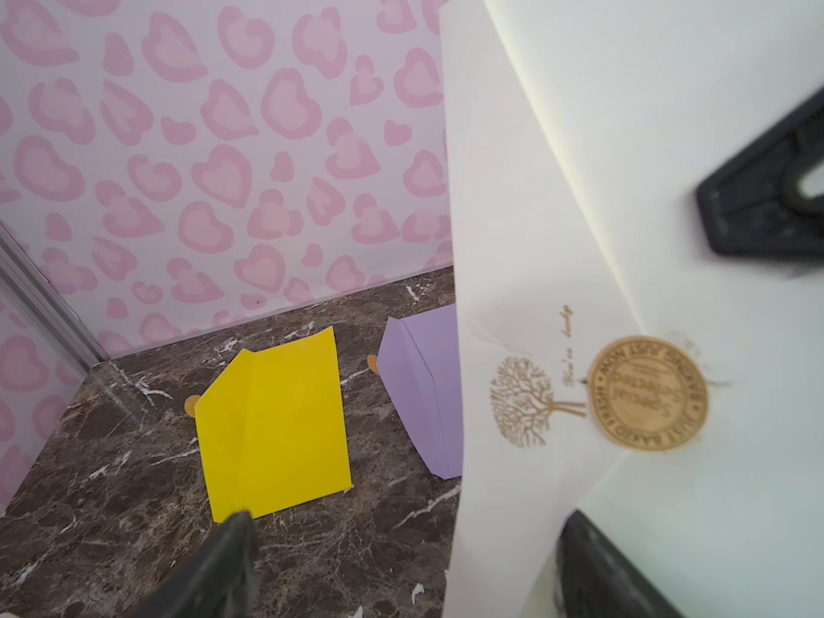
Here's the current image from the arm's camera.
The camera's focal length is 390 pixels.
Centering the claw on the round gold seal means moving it 0.056 m to the right and 0.030 m up.
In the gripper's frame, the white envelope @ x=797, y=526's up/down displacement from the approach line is 0.023 m up.
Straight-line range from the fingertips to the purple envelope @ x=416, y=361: 0.365 m.
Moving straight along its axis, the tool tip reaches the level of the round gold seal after 0.008 m.
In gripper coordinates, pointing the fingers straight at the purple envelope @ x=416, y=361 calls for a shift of 0.017 m to the right and 0.172 m down.
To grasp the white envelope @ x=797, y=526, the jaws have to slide right.
